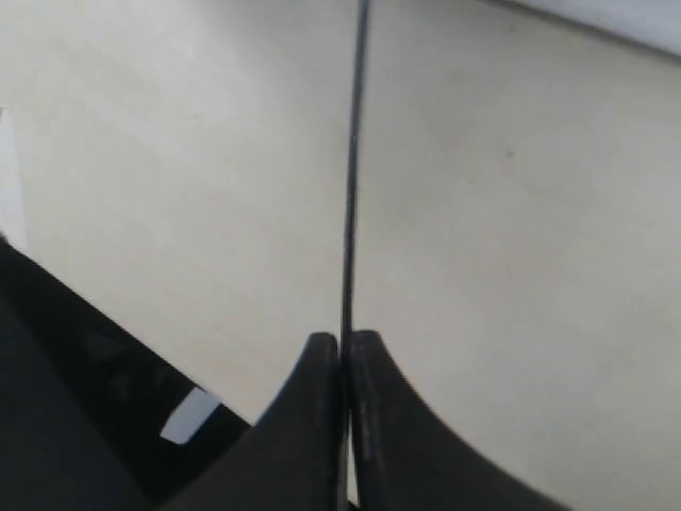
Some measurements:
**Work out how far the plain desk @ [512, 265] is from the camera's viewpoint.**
The plain desk @ [512, 265] sits about 6.4 inches away.

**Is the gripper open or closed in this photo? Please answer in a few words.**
Closed or nearly closed

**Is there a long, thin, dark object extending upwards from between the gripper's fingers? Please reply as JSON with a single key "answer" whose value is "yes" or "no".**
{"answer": "yes"}

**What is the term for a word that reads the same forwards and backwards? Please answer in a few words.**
A palindrome

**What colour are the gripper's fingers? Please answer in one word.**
Black

